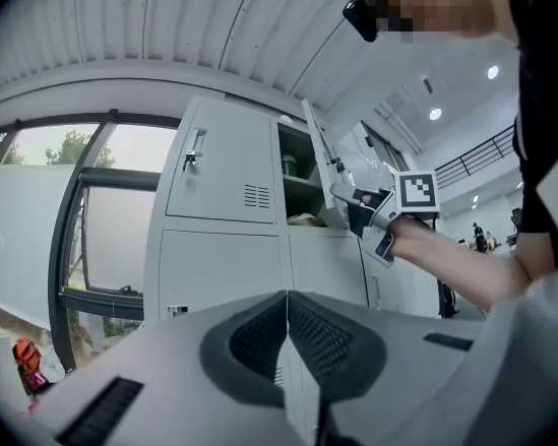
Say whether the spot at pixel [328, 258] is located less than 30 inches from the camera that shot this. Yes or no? yes
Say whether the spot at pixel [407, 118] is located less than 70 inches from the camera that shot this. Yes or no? no
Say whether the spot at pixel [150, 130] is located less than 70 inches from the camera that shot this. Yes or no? yes
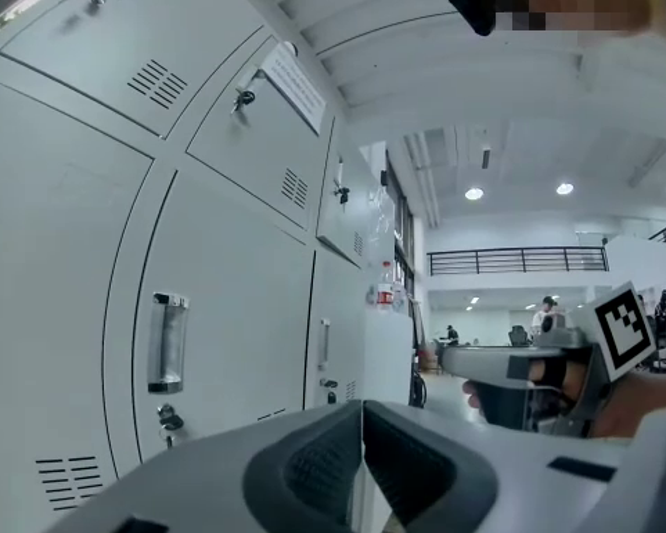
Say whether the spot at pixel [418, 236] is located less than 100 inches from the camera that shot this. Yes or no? no
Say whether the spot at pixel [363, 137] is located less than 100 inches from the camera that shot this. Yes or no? yes
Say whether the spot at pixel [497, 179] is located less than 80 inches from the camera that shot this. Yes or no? no
